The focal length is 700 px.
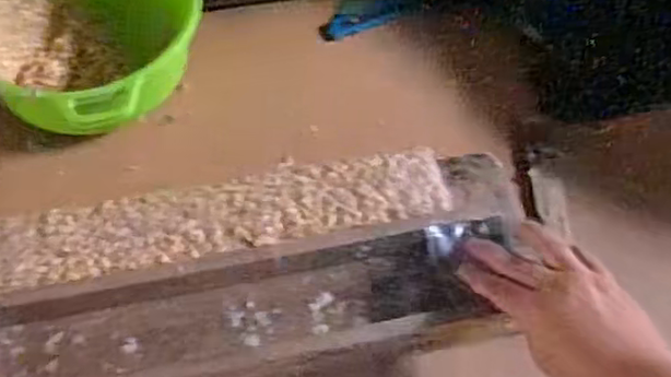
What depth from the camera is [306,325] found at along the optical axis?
54.0cm

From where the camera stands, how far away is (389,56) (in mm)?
844

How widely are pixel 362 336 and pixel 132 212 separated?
19.9 cm

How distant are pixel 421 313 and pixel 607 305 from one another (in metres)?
0.125

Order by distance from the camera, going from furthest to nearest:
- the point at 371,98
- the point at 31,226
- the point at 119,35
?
the point at 371,98, the point at 119,35, the point at 31,226

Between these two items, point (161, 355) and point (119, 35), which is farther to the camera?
point (119, 35)

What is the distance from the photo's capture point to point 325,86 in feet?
2.837

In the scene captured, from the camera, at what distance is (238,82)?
34.05 inches

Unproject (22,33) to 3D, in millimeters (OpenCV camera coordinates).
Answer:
(-300, -150, 646)

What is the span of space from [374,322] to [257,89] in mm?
414

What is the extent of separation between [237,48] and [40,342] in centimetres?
46.6

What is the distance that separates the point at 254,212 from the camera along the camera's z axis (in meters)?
0.543

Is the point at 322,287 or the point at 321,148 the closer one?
the point at 322,287

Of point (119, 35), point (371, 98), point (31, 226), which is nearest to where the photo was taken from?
point (31, 226)

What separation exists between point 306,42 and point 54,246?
44.5 centimetres

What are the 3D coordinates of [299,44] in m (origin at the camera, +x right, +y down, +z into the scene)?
(-0.044, -0.174, 0.854)

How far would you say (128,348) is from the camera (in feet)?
1.692

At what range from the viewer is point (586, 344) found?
47.0cm

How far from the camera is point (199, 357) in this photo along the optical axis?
0.524 meters

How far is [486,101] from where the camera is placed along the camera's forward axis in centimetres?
70.2

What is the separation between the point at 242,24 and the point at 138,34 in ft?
0.746

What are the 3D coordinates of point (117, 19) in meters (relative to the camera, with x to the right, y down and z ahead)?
(-0.207, -0.161, 0.652)

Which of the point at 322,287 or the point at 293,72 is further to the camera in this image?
the point at 293,72
